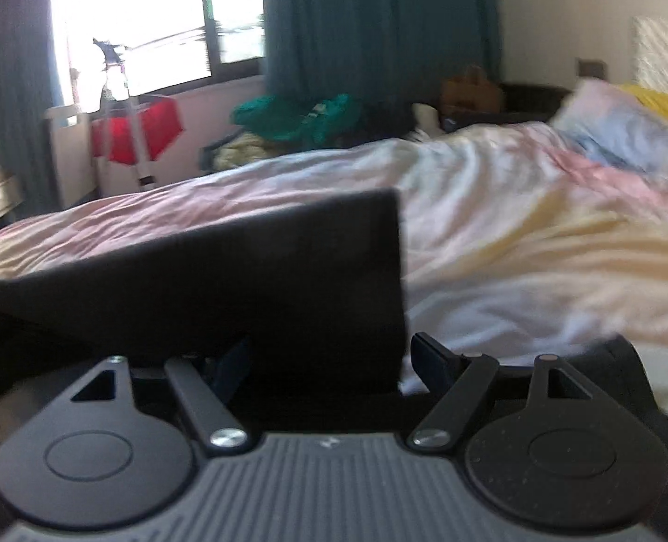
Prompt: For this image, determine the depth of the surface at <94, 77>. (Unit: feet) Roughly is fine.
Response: 4 feet

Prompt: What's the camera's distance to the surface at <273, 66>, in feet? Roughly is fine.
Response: 5 feet

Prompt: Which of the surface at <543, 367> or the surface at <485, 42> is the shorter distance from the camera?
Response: the surface at <543, 367>

